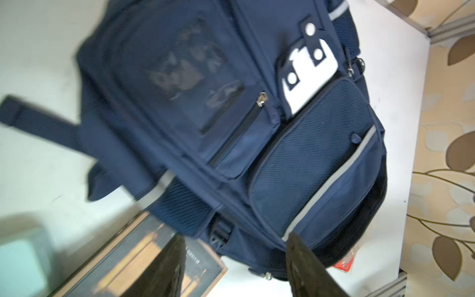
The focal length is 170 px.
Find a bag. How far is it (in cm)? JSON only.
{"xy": [226, 109], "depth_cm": 18.8}
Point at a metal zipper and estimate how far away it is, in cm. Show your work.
Position in the image: (263, 98)
Edge pixels: (212, 167), (266, 94)
Size in pixels = sqrt((266 - 212)^2 + (167 - 94)^2) = 91 px
Real size ≈ 10.7 cm
Distance from the camera = focal length * real size / size in pixels = 170 * 10.7 / 91 = 20.0 cm
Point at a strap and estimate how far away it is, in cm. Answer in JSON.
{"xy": [65, 135], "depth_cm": 17.8}
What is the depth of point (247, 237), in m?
0.227
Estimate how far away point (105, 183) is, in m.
0.176
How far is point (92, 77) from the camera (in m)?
0.143
